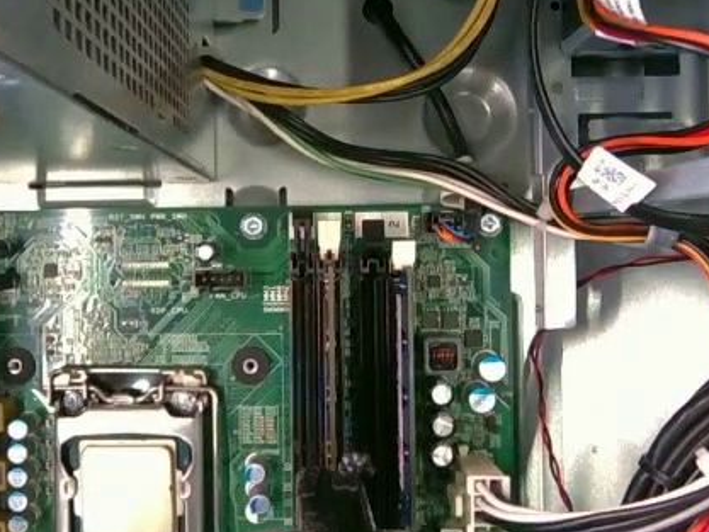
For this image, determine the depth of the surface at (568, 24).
about 20.9 centimetres

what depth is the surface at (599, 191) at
about 15.2 centimetres

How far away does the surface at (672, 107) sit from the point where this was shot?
about 21.7 centimetres

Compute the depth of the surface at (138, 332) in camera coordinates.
about 20.7 centimetres

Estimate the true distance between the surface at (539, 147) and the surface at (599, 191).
about 6.8 centimetres

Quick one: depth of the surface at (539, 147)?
about 21.6 centimetres

